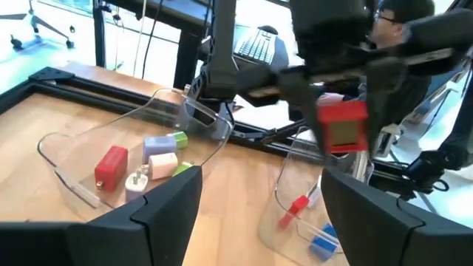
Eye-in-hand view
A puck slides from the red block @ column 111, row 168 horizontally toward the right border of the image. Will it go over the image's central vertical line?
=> Yes.
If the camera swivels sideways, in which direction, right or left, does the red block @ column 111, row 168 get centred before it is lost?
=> Left.
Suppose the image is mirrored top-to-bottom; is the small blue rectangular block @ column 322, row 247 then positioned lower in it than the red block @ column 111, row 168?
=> No.
